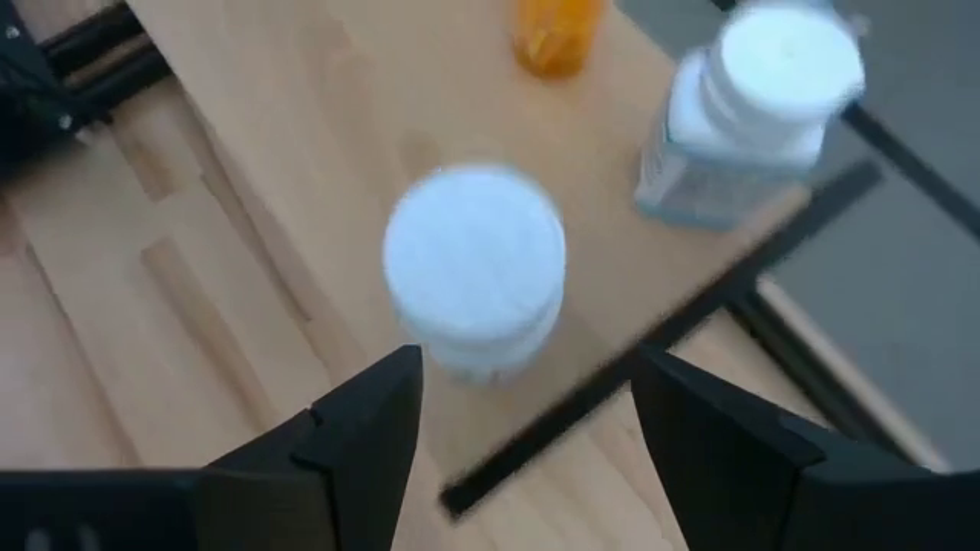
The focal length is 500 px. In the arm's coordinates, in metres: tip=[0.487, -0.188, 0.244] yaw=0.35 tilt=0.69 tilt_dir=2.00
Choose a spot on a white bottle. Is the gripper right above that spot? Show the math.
White bottle: pixel (763, 84)
Going straight down, the gripper lands at: (529, 401)
Error right in the picture ≈ 0.068 m
Error up in the picture ≈ 0.082 m
Picture right, in the arm's axes = (cos(yaw), sin(yaw)) = (cos(0.35), sin(0.35)) = (0.939, 0.343)
Picture up, in the arm's axes = (-sin(yaw), cos(yaw)) = (-0.343, 0.939)
Move = error right × picture right + error up × picture up = 0.068 × (0.939, 0.343) + 0.082 × (-0.343, 0.939) = (0.036, 0.100) m
Target = tip + move = (0.487, -0.188) + (0.036, 0.100) = (0.523, -0.088) m
Distance to move = √(0.036² + 0.100²) = 0.106 m
Lined up (within 0.02 m)? 0.106 ≥ 0.02, so no
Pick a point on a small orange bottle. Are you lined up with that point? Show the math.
Small orange bottle: pixel (556, 29)
Going straight down, the gripper lands at: (529, 401)
Error right in the picture ≈ 0.014 m
Error up in the picture ≈ 0.150 m
Picture right, in the arm's axes = (cos(yaw), sin(yaw)) = (cos(0.35), sin(0.35)) = (0.939, 0.343)
Picture up, in the arm's axes = (-sin(yaw), cos(yaw)) = (-0.343, 0.939)
Move = error right × picture right + error up × picture up = 0.014 × (0.939, 0.343) + 0.150 × (-0.343, 0.939) = (-0.038, 0.146) m
Target = tip + move = (0.487, -0.188) + (-0.038, 0.146) = (0.449, -0.042) m
Distance to move = √((-0.038)² + 0.146²) = 0.151 m
Lined up (within 0.02 m)? 0.151 ≥ 0.02, so no
